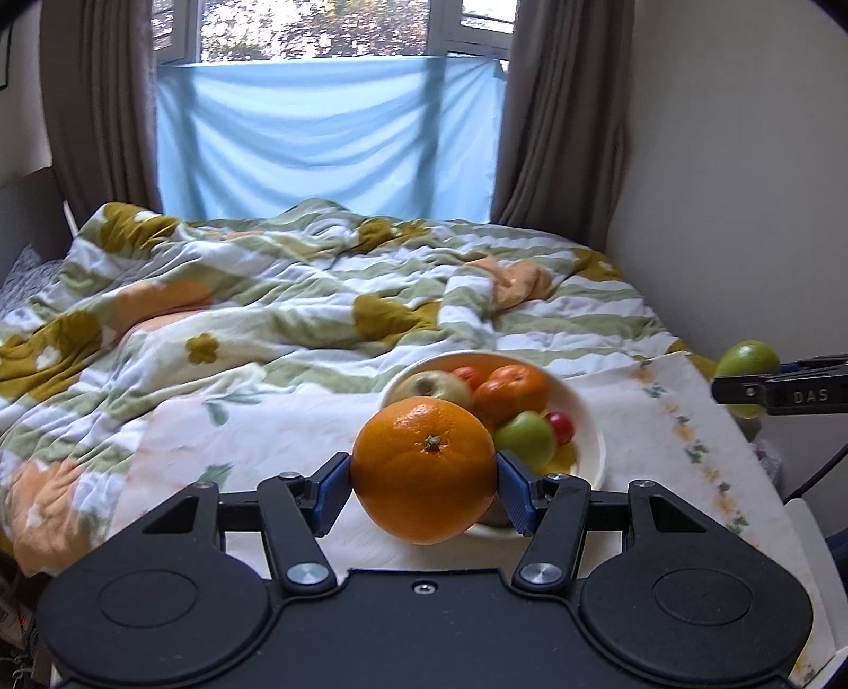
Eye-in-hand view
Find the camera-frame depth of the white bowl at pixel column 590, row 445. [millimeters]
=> About 319 millimeters.
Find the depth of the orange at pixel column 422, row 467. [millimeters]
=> About 125 millimeters.
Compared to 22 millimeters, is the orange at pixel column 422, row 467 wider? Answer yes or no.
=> Yes.
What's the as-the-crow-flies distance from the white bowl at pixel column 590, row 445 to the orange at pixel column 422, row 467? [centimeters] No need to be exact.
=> About 24 centimeters.
